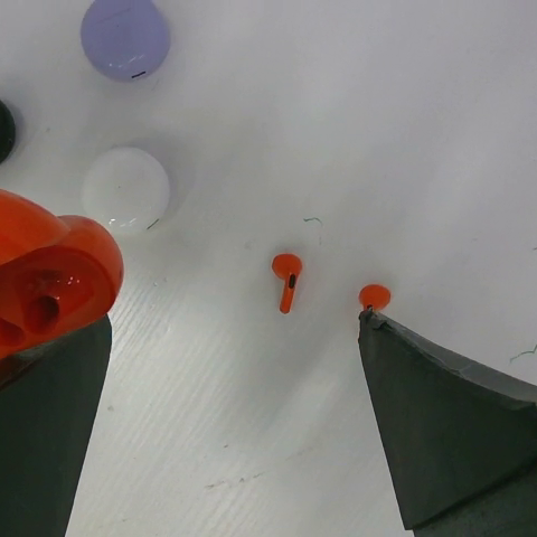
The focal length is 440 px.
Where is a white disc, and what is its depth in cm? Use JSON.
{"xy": [125, 185], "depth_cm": 23.6}
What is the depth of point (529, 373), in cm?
23.4
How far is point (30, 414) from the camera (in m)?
0.092
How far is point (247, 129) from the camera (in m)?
0.251
